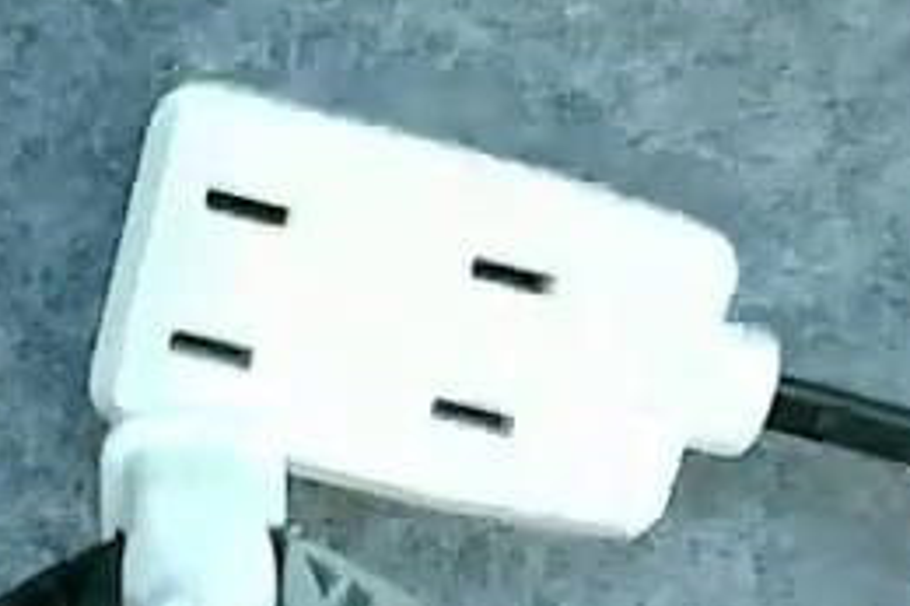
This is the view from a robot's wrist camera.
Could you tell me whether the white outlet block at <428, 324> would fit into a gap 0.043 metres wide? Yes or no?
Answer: Yes.
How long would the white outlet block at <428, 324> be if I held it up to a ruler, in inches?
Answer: Around 2.4 inches.
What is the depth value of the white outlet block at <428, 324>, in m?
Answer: Around 0.138 metres.
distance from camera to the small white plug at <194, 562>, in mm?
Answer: Around 124 millimetres.
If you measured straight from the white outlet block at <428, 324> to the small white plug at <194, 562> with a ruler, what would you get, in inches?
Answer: Around 1.2 inches.
